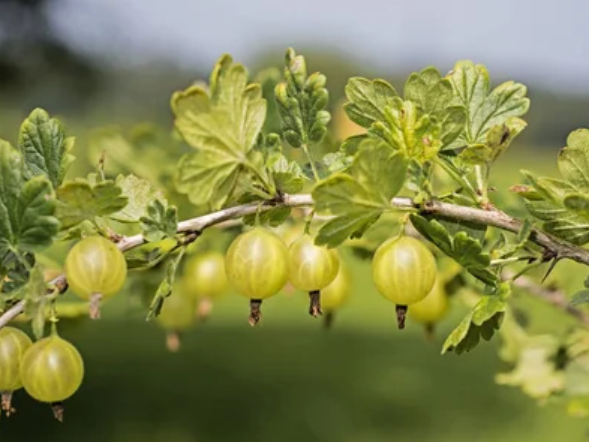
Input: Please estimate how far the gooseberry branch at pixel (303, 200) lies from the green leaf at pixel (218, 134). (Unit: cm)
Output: 3.3 centimetres.
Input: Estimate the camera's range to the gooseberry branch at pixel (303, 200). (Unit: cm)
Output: 37.7 centimetres.
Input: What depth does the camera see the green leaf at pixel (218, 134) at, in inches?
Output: 14.1 inches.
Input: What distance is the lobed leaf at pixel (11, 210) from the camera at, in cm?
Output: 36.1 centimetres.
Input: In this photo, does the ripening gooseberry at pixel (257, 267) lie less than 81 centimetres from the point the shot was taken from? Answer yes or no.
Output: Yes.
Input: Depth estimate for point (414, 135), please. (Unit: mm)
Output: 379 millimetres.
